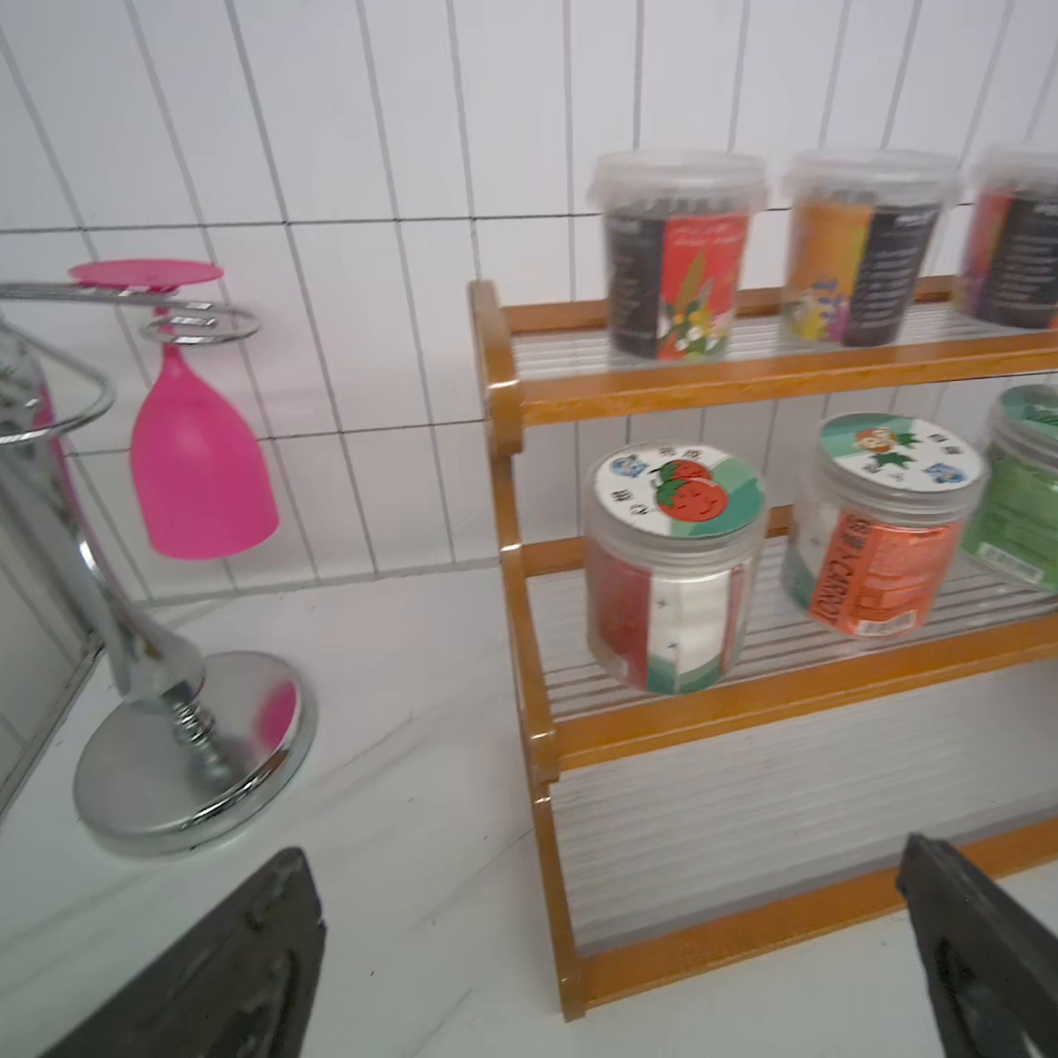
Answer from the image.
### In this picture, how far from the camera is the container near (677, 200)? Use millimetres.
205 millimetres

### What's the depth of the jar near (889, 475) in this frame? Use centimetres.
26.4 centimetres

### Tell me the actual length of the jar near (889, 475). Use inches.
4.1 inches

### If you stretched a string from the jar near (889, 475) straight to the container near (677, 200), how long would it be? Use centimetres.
14.4 centimetres

